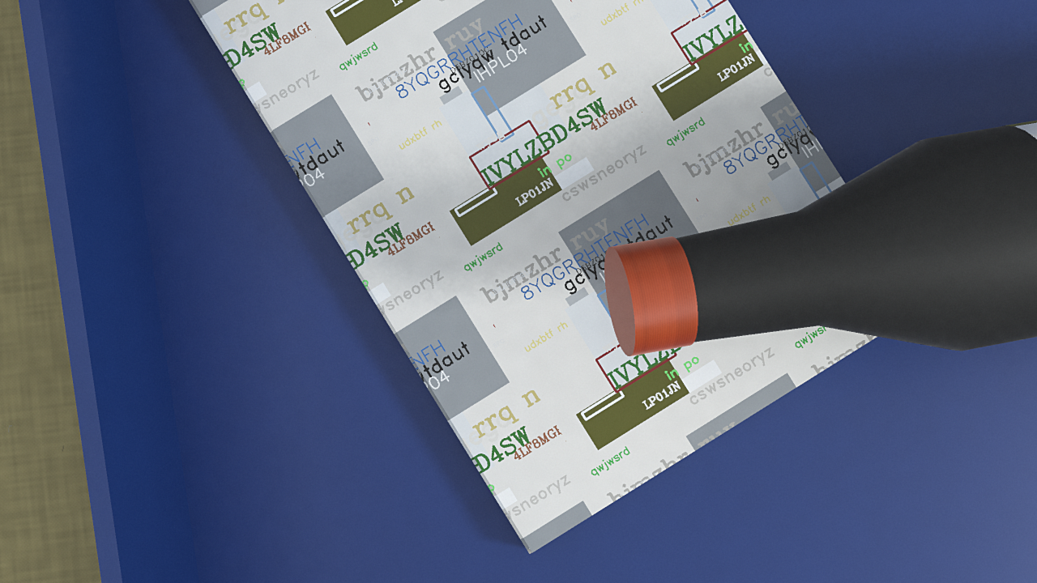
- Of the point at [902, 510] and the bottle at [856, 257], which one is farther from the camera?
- That's the point at [902, 510].
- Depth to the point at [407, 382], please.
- Somewhere near 16.0 in.
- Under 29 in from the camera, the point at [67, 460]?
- Yes
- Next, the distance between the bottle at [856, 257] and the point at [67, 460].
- My estimate is 9.9 in.
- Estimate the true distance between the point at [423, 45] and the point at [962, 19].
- Estimated: 6.8 in.
